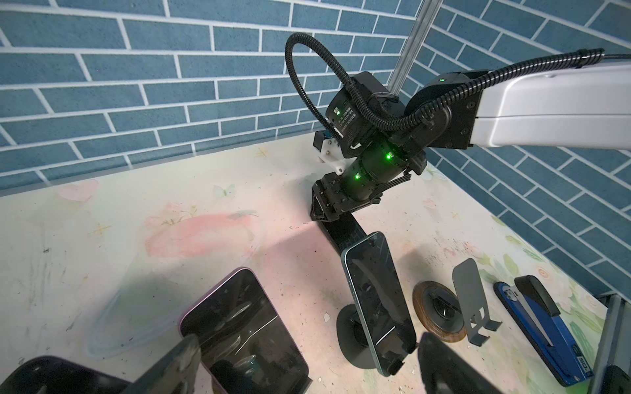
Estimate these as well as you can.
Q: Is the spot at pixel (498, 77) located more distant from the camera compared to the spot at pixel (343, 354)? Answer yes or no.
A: no
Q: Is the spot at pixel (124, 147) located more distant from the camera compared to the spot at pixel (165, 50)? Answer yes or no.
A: yes
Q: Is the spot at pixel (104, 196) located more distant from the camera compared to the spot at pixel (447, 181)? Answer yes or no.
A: no
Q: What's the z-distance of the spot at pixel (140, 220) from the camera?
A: Somewhere near 36.8 centimetres.
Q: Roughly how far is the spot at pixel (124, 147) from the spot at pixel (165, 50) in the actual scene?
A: 19.0 centimetres
